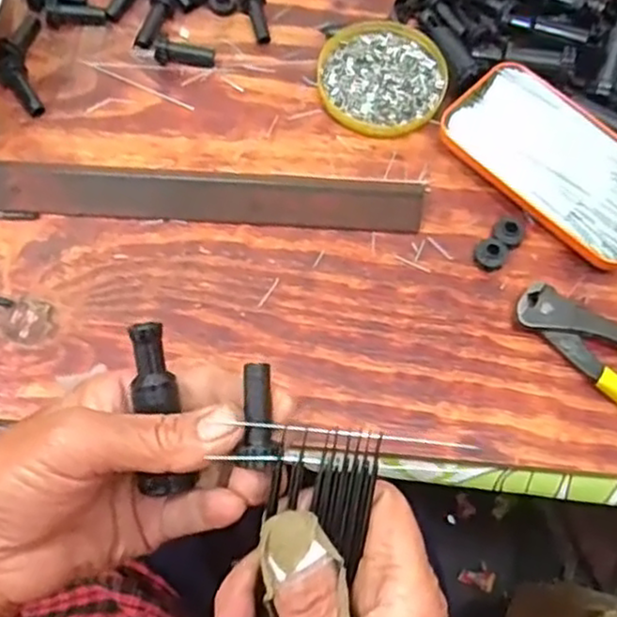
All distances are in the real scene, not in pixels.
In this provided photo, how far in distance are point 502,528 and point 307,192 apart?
2.773ft

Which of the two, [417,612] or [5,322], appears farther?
[5,322]

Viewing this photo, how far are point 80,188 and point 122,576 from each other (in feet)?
0.88

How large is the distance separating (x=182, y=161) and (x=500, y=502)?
85.0 centimetres

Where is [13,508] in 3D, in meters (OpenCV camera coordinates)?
(-0.102, 0.069, 0.244)

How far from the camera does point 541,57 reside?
1.516ft

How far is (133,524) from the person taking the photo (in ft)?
0.94

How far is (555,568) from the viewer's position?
1.06 meters

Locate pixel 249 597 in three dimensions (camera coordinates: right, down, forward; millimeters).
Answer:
(-21, 102, 247)

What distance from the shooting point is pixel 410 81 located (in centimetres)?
47.1

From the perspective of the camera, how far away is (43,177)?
42.3 cm

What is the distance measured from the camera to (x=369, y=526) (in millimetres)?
252

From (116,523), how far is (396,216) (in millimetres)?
244

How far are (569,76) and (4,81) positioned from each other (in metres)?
0.36

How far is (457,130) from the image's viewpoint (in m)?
0.45

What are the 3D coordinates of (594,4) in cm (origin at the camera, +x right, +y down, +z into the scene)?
(19.0, -20.2, 46.9)

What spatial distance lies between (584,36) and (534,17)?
0.121 feet

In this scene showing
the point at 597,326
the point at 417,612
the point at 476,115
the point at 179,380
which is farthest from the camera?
the point at 476,115

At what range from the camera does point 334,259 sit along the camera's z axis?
428 millimetres

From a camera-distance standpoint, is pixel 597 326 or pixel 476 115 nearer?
pixel 597 326

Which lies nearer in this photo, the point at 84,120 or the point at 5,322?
the point at 5,322

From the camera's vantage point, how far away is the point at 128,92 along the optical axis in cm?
47.2

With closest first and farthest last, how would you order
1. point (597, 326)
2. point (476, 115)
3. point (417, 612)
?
point (417, 612), point (597, 326), point (476, 115)
